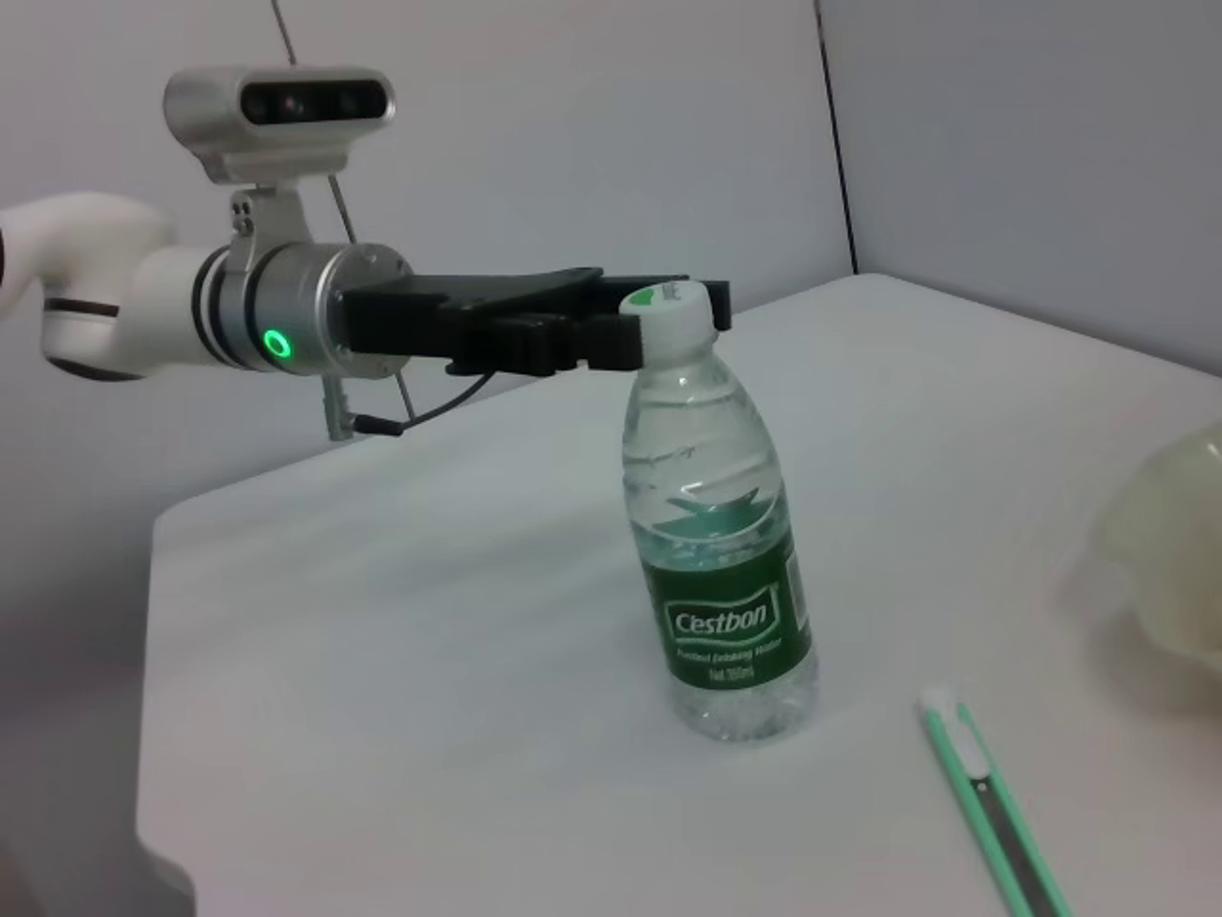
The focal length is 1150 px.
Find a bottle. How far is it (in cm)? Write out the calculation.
Position in the image: (701, 469)
Endpoints: (665, 283), (750, 737)
Apparent size = √((750 - 665)² + (737 - 283)²) = 462 px
Physical size ≈ 17.4 cm
Depth = focal length · physical size / apparent size = 1150 · 17.4 / 462 = 43.3 cm
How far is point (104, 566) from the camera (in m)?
0.830
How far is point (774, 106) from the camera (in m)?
0.899
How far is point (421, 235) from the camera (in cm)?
83.2
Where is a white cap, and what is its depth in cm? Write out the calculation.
Position in the image: (673, 310)
Endpoints: (641, 330), (711, 304)
Apparent size = √((711 - 641)² + (330 - 304)²) = 75 px
Physical size ≈ 2.6 cm
Depth = focal length · physical size / apparent size = 1150 · 2.6 / 75 = 39.9 cm
